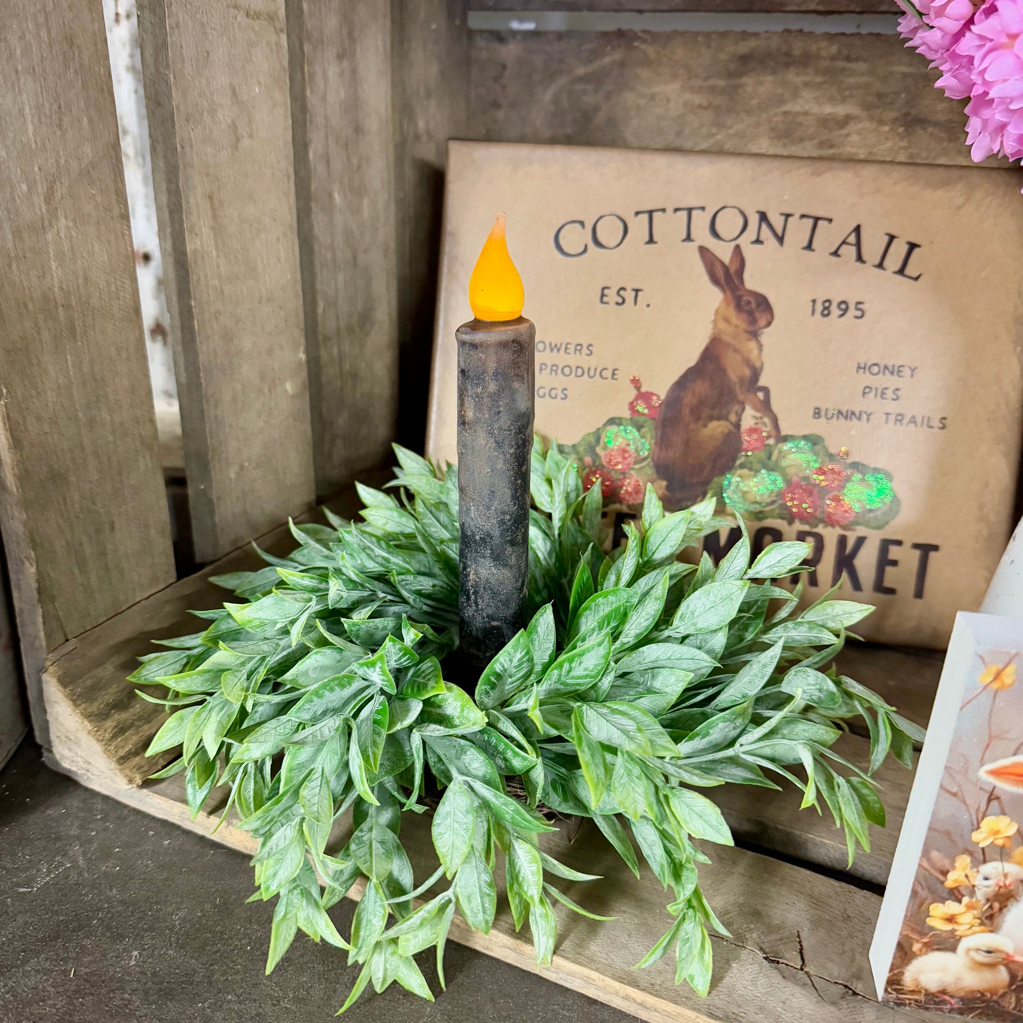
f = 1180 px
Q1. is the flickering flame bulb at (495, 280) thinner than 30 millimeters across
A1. yes

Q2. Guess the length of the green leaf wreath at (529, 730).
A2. around 276 millimeters

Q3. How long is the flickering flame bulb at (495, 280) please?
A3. around 36 millimeters

